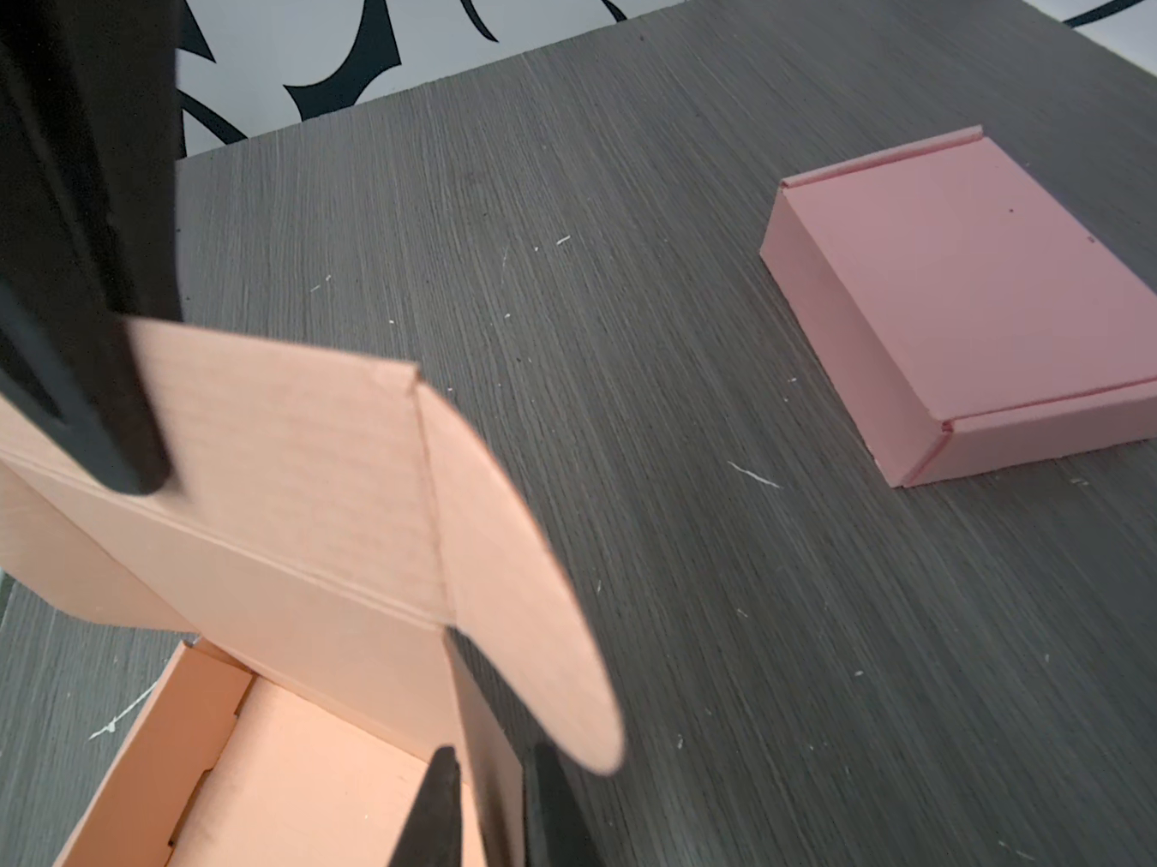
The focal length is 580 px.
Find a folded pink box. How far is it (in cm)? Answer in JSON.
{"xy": [992, 309], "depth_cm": 23.6}
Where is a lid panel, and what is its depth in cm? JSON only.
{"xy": [289, 478], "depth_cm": 8.2}
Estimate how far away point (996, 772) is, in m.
0.191
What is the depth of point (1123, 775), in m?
0.185
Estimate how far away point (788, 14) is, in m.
0.465
